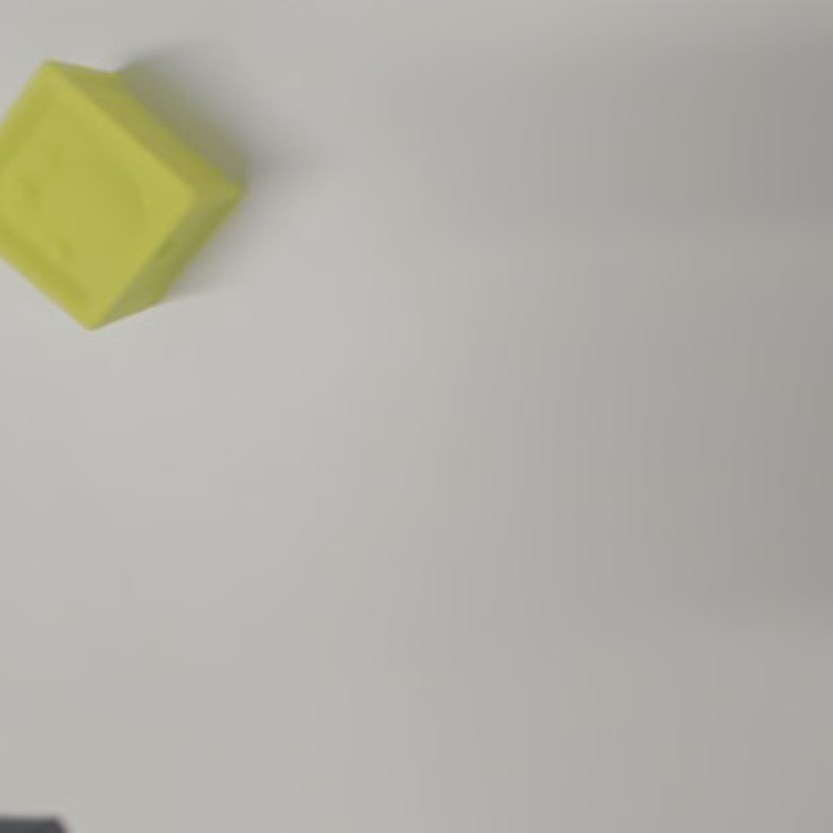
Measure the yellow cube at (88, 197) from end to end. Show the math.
Real span ≈ 6.2 cm
Endpoints: (25, 274), (155, 117)
Span in the image = √((155 - 25)² + (274 - 117)²) = 204 px
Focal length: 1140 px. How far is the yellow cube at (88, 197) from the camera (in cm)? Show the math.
Distance = focal length · real span / span in the image = 1140 · 6.2 / 204 = 34.6 cm
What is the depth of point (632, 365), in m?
0.392
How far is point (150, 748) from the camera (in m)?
0.447
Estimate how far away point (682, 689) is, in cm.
42.8
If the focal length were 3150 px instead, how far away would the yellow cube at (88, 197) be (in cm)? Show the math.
Distance = focal length · real span / span in the image = 3150 · 6.2 / 204 = 95.7 cm
